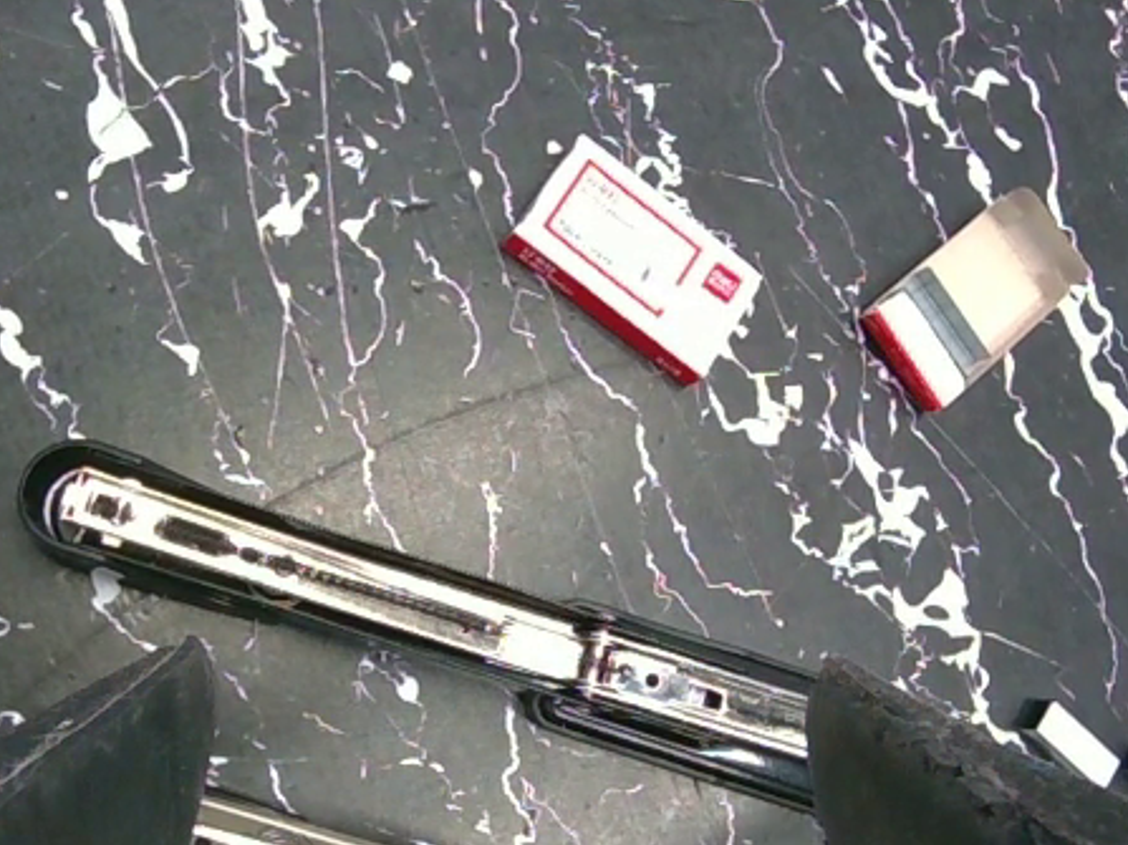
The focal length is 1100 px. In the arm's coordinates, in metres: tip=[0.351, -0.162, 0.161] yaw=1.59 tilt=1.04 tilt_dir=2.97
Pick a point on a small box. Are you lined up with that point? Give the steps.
Small box: pixel (606, 240)
Where the gripper would land if it went straight down: (335, 678)
Gap right in the image ~ 0.071 m
Gap up in the image ~ 0.124 m
Image right, in the arm's axes = (cos(yaw), sin(yaw)) = (cos(1.59), sin(1.59)) = (-0.019, 1.000)
Image up, in the arm's axes = (-sin(yaw), cos(yaw)) = (-1.000, -0.019)
Move = gap right * image right + gap up * image up = 0.071 * (-0.019, 1.000) + 0.124 * (-1.000, -0.019) = (-0.125, 0.069) m
Goal = tip + move = (0.351, -0.162) + (-0.125, 0.069) = (0.226, -0.093) m
Distance to move = sqrt((-0.125)**2 + 0.069**2) = 0.143 m
Lined up (within 0.02 m)? 0.143 >= 0.02, so no
